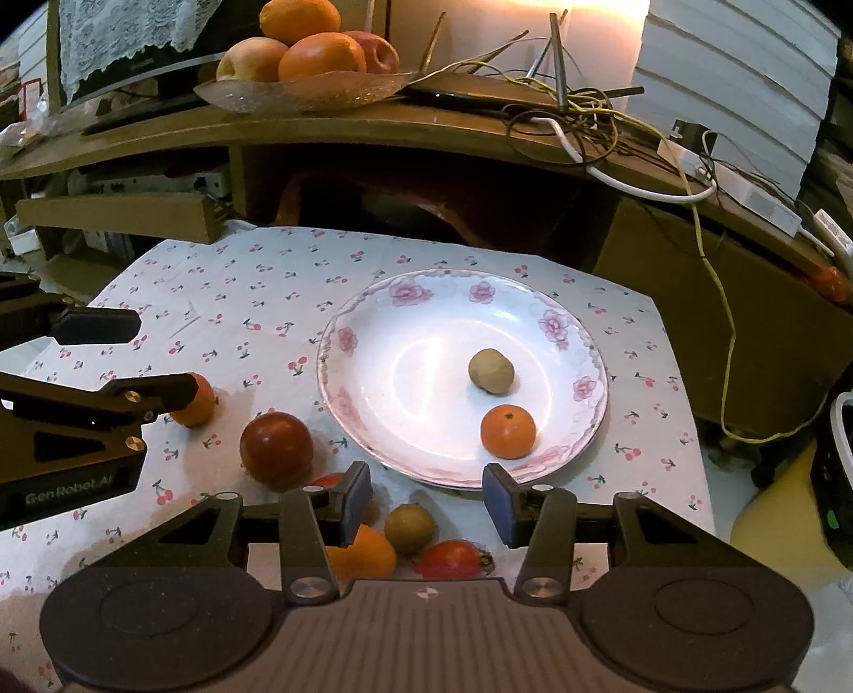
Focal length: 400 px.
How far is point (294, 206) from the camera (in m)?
0.418
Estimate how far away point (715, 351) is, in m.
0.376
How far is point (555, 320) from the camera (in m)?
0.276
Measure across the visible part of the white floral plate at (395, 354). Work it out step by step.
Real size ~ 17.5 cm
Edges: (319, 352), (605, 406)
Apparent size = sqrt((605 - 319)**2 + (406 - 352)**2) = 291 px
